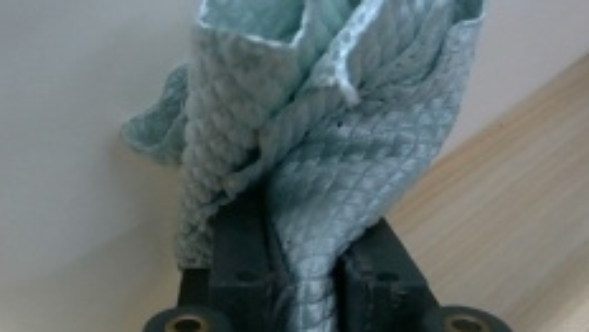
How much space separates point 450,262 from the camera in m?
0.17

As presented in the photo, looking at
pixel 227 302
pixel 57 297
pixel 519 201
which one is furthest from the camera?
pixel 519 201

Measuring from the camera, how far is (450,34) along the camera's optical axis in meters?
0.09

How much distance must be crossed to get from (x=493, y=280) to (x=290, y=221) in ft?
0.33

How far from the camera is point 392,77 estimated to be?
8.6 centimetres

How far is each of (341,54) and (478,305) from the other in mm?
108

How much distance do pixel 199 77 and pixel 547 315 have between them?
0.13 metres

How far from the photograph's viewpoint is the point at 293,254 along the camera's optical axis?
0.279 feet

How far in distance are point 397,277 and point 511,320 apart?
9.8cm

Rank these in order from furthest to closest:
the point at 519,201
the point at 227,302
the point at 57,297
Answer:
the point at 519,201
the point at 57,297
the point at 227,302

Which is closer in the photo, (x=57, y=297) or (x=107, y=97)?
(x=107, y=97)

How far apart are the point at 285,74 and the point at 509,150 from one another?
0.445 feet

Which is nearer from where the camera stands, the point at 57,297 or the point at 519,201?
the point at 57,297

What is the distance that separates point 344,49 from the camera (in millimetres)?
82

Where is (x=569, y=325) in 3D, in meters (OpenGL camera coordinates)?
(0.076, -0.045, -0.156)

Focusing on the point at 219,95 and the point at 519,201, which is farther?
the point at 519,201

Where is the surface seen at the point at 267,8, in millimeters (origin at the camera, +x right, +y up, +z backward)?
(-4, 23, -84)

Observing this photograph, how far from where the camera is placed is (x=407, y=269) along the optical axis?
0.260 ft

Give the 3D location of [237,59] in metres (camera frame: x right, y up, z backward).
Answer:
(-0.008, 0.015, -0.080)

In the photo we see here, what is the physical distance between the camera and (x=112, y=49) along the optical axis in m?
0.08

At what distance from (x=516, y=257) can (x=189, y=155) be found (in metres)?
0.12

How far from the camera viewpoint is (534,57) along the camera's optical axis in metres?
0.19

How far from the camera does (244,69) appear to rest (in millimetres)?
82
